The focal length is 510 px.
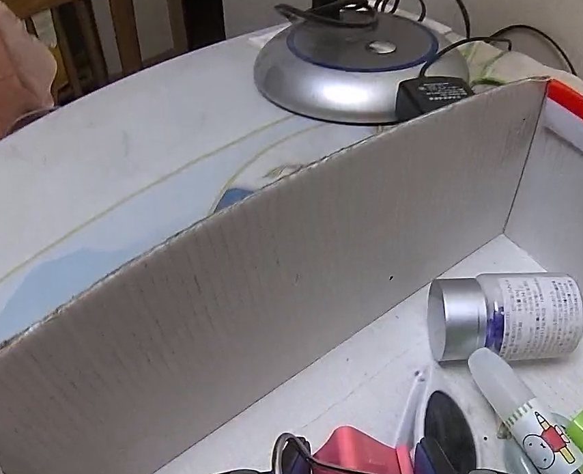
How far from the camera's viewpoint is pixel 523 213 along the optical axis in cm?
27.0

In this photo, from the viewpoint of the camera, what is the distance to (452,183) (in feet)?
0.737

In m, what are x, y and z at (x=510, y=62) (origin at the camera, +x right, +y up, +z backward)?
(0.199, 0.173, -0.435)

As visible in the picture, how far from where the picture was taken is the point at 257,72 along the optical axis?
1.414ft

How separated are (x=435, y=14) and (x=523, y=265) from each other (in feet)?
1.357

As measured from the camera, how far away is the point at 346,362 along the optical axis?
23.8 cm

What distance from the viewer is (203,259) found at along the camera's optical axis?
0.522ft

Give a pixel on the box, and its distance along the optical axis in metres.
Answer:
(245, 309), 0.185 metres

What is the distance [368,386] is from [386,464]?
0.315 feet

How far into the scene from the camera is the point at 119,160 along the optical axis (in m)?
0.370

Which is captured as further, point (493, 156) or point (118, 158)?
point (118, 158)

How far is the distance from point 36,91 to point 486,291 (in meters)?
0.955

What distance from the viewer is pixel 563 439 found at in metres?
0.166

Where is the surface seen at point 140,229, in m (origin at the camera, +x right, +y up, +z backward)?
(-0.096, 0.007, -0.317)

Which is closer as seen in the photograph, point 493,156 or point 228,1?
point 493,156

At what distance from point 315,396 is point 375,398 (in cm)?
2.8

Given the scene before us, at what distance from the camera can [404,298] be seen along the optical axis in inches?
10.25

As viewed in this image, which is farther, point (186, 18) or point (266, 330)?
point (186, 18)
